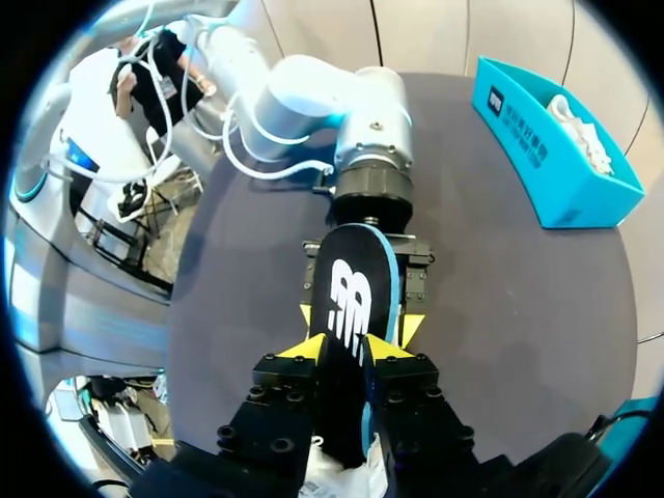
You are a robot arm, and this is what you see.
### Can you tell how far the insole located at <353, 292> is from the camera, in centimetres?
I'd say 12.1 cm.

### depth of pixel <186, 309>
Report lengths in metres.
0.291 m or so.

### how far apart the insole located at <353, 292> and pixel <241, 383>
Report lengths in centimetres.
Around 23.8 cm.

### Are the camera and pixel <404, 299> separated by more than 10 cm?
yes

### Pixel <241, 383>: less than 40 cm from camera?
yes

